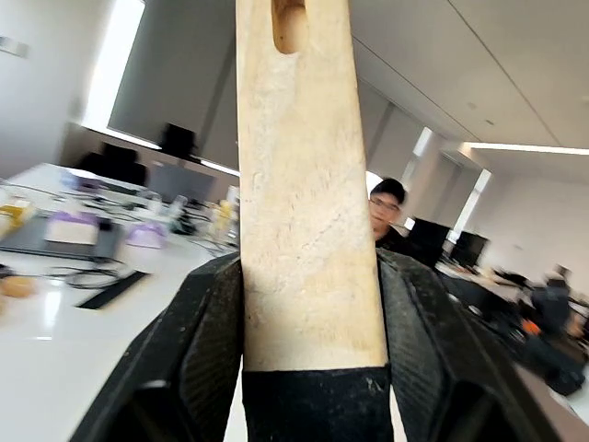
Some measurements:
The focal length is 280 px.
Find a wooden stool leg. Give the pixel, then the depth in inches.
(304, 137), 3 inches

